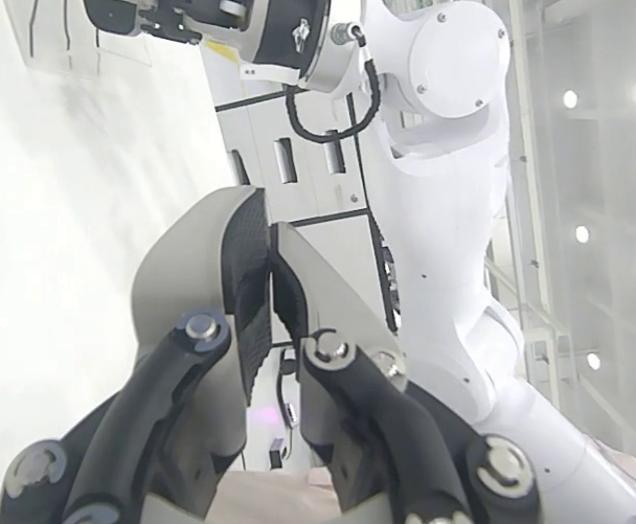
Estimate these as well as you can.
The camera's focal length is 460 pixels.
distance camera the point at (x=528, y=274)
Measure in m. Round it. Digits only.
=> 4.8
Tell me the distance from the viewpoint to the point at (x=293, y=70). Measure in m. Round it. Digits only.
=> 0.3
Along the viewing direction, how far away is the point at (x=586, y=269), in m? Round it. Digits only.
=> 4.3
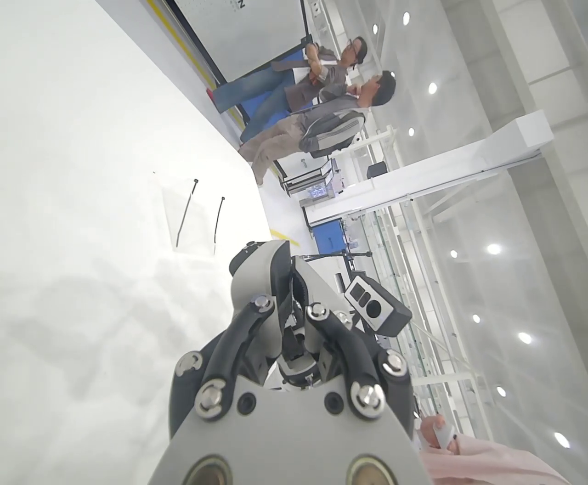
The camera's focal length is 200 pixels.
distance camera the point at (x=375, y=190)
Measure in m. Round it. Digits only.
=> 3.1
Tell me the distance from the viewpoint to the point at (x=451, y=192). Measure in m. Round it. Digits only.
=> 3.2
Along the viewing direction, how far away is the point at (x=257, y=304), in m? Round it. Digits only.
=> 0.1
